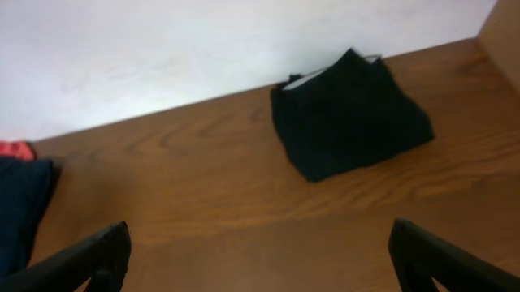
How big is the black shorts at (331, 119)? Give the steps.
True size ≈ 26.7 cm
Edge pixels: (282, 142), (400, 89)
Size in pixels = √((400 − 282)² + (142 − 89)²) = 129 px
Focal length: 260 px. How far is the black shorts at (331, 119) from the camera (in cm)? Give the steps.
Distance = focal length × true size / size in pixels = 260 × 26.7 / 129 = 53.8 cm
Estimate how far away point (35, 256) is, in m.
0.587
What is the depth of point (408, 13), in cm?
54.7
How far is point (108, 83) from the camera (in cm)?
62.2
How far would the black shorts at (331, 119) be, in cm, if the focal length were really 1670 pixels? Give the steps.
Distance = focal length × true size / size in pixels = 1670 × 26.7 / 129 = 345.7 cm
